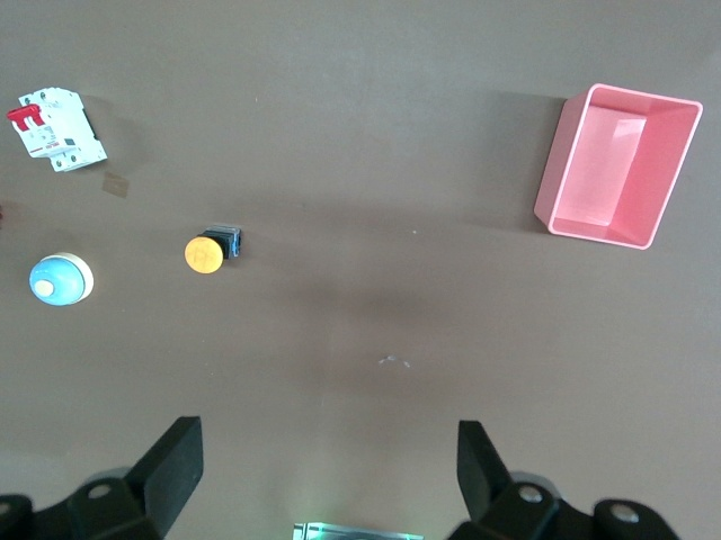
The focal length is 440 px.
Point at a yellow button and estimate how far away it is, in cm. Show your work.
Position in the image: (204, 253)
Opposite edges: (185, 254), (222, 254)
Size in the image = 222 - 185 = 37 px
Actual size: about 3.9 cm
Depth = focal length * actual size / size in the image = 440 * 3.9 / 37 = 46.4 cm
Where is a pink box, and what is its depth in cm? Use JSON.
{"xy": [622, 141], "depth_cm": 47.8}
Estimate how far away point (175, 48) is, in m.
0.461
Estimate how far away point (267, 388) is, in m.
0.586
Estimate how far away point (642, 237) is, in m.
0.444
